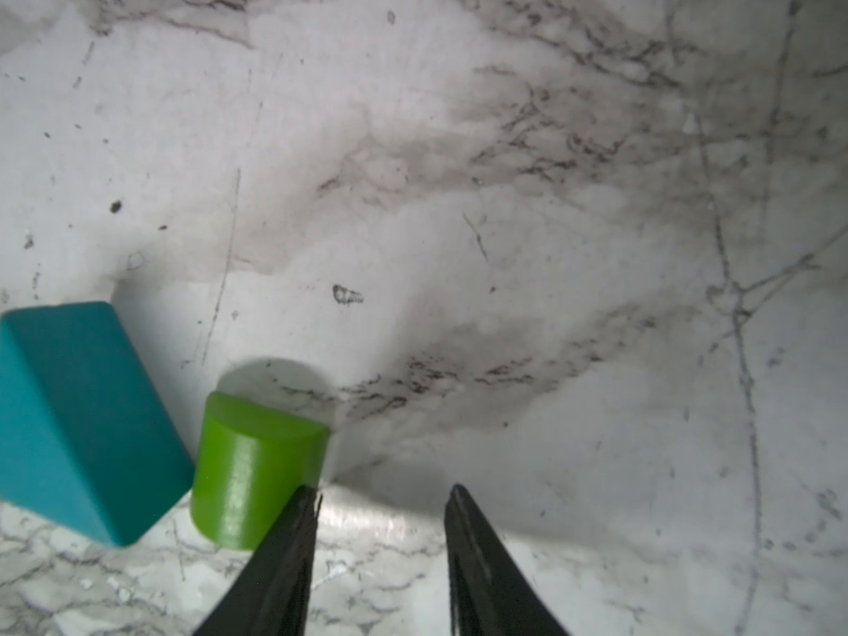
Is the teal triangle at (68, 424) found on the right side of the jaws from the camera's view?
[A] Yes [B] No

B

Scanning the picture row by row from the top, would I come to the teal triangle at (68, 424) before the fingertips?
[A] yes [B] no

A

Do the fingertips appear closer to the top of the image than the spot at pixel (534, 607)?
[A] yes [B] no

A

